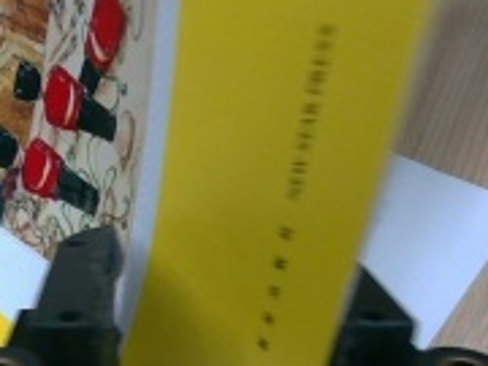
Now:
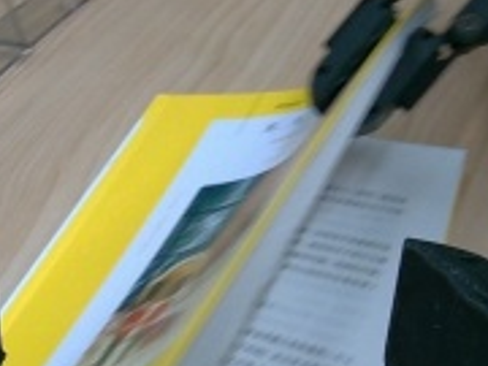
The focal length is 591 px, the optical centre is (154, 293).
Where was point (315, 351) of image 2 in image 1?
out of view
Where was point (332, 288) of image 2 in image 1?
out of view
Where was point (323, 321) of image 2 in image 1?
out of view
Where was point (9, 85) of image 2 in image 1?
out of view
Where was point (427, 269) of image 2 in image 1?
on the gripper
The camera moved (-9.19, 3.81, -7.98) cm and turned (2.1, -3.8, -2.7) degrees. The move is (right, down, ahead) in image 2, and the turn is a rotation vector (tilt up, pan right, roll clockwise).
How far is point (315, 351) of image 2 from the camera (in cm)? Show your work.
Match in image 1: out of view, so can't triangulate
Depth ≈ 21.1 cm
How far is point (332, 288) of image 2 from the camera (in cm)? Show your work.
Match in image 1: out of view, so can't triangulate
Depth ≈ 22.6 cm
